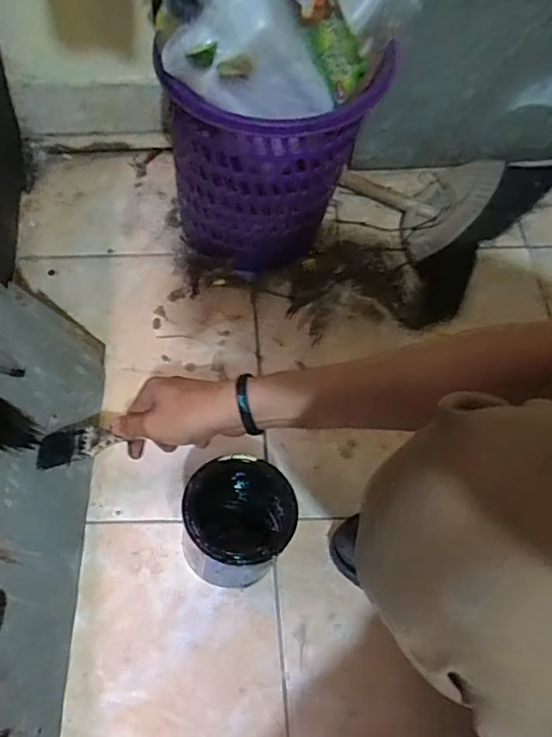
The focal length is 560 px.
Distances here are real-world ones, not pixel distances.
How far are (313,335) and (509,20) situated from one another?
0.449m

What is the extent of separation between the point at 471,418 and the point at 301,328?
0.564m

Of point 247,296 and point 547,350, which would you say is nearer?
point 547,350

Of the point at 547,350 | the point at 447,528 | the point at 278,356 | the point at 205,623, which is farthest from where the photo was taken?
the point at 278,356

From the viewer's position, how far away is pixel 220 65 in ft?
1.863

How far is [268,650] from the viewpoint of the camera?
568 millimetres

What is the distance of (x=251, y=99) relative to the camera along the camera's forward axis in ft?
2.013

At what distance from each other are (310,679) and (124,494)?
28.9 centimetres

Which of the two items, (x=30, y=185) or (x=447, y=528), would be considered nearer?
(x=447, y=528)

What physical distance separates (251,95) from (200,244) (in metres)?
0.232

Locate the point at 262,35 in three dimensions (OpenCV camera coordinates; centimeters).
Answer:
(-2.1, -29.8, 57.8)

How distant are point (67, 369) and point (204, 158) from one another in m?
0.287

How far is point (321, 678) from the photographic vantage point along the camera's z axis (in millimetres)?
561

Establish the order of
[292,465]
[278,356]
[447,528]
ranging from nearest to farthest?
[447,528] → [292,465] → [278,356]

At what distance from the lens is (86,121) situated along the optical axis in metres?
0.864

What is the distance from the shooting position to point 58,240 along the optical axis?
2.650 ft

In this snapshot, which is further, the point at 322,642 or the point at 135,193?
the point at 135,193

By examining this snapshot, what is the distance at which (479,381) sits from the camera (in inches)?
17.93

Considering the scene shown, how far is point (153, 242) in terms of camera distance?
83.4cm

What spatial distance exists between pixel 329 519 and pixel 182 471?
0.181 metres

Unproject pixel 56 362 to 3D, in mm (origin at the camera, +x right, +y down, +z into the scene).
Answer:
(-262, -6, 642)

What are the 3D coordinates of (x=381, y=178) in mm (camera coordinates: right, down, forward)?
(142, -269, 928)

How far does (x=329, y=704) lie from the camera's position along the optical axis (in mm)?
548
